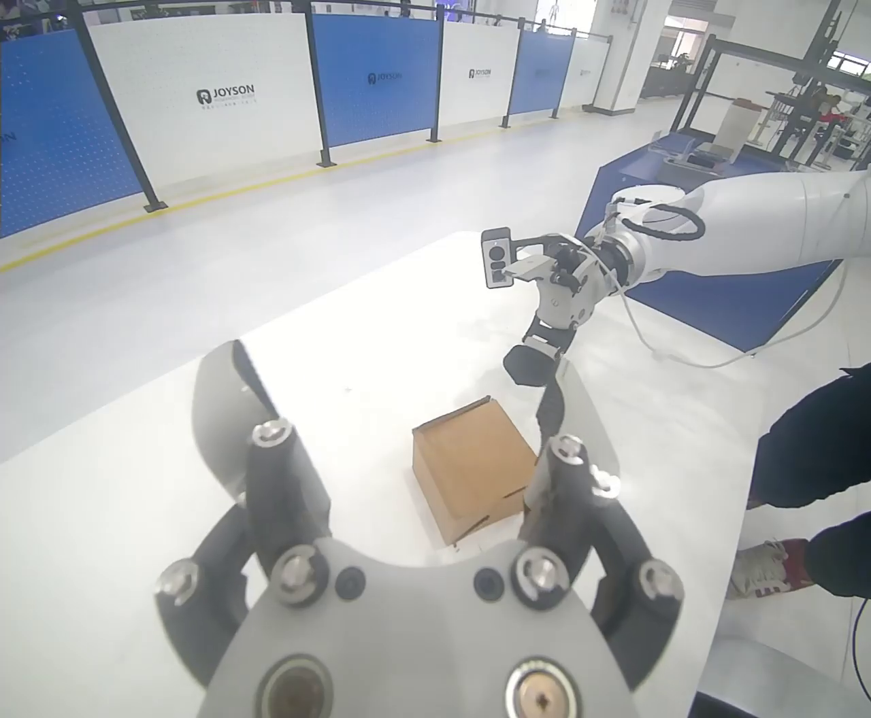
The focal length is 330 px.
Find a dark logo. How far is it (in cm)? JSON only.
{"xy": [231, 96], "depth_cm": 226.0}
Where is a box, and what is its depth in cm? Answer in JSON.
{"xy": [473, 464], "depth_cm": 26.5}
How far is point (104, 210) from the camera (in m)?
2.177
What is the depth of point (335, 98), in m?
2.701
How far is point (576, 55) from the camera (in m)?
4.094
